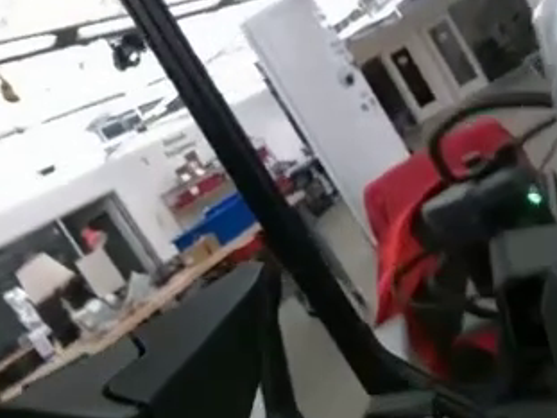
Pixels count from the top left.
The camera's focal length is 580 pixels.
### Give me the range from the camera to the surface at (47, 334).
132.2 in.

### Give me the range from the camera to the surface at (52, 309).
131.8 in.

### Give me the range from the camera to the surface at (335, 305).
26.5 in.

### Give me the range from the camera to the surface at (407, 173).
65.8 in.

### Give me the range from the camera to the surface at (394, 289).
63.2 in.

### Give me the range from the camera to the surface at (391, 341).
60.2 in.

